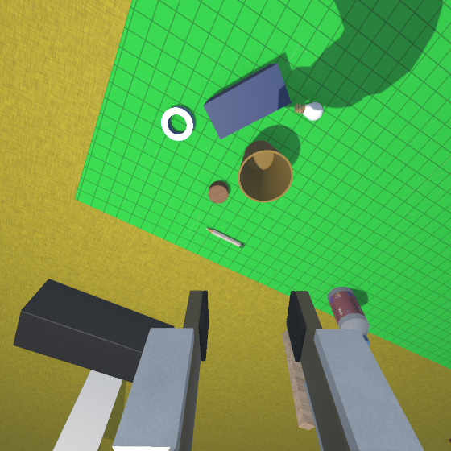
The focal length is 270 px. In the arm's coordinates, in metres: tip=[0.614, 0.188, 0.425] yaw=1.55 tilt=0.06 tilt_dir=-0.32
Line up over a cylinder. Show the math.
Cylinder: pixel (218, 192)
Going straight down, the gripper lands at: (238, 135)
Error right in the image ~ -0.035 m
Error up in the image ~ -0.097 m
Image right, in the arm's axes = (cos(yaw), sin(yaw)) = (cos(1.55), sin(1.55)) = (0.021, 1.000)
Image up, in the arm's axes = (-sin(yaw), cos(yaw)) = (-1.000, 0.021)
Move = error right * image right + error up * image up = -0.035 * (0.021, 1.000) + (-0.097) * (-1.000, 0.021) = (0.096, -0.037) m
Goal = tip + move = (0.614, 0.188) + (0.096, -0.037) = (0.710, 0.151) m
Distance to move = sqrt(0.096**2 + (-0.037)**2) = 0.103 m
Lined up already (within 0.02 m)? 0.103 >= 0.02, so no
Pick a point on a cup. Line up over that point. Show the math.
Cup: pixel (264, 172)
Going straight down, the gripper lands at: (238, 135)
Error right in the image ~ 0.048 m
Error up in the image ~ -0.061 m
Image right, in the arm's axes = (cos(yaw), sin(yaw)) = (cos(1.55), sin(1.55)) = (0.021, 1.000)
Image up, in the arm's axes = (-sin(yaw), cos(yaw)) = (-1.000, 0.021)
Move = error right * image right + error up * image up = 0.048 * (0.021, 1.000) + (-0.061) * (-1.000, 0.021) = (0.062, 0.047) m
Goal = tip + move = (0.614, 0.188) + (0.062, 0.047) = (0.676, 0.235) m
Distance to move = sqrt(0.062**2 + 0.047**2) = 0.078 m
Lined up already (within 0.02 m)? 0.078 >= 0.02, so no
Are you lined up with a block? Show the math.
Block: pixel (247, 101)
Going straight down, the gripper lands at: (238, 135)
Error right in the image ~ 0.010 m
Error up in the image ~ 0.064 m
Image right, in the arm's axes = (cos(yaw), sin(yaw)) = (cos(1.55), sin(1.55)) = (0.021, 1.000)
Image up, in the arm's axes = (-sin(yaw), cos(yaw)) = (-1.000, 0.021)
Move = error right * image right + error up * image up = 0.010 * (0.021, 1.000) + 0.064 * (-1.000, 0.021) = (-0.064, 0.011) m
Goal = tip + move = (0.614, 0.188) + (-0.064, 0.011) = (0.550, 0.199) m
Distance to move = sqrt((-0.064)**2 + 0.011**2) = 0.065 m
Lined up (within 0.02 m)? 0.065 >= 0.02, so no
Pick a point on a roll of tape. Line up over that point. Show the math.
Roll of tape: pixel (170, 130)
Going straight down, the gripper lands at: (238, 135)
Error right in the image ~ -0.116 m
Error up in the image ~ 0.013 m
Image right, in the arm's axes = (cos(yaw), sin(yaw)) = (cos(1.55), sin(1.55)) = (0.021, 1.000)
Image up, in the arm's axes = (-sin(yaw), cos(yaw)) = (-1.000, 0.021)
Move = error right * image right + error up * image up = -0.116 * (0.021, 1.000) + 0.013 * (-1.000, 0.021) = (-0.015, -0.116) m
Goal = tip + move = (0.614, 0.188) + (-0.015, -0.116) = (0.599, 0.072) m
Distance to move = sqrt((-0.015)**2 + (-0.116)**2) = 0.117 m
Lined up already (within 0.02 m)? 0.117 >= 0.02, so no
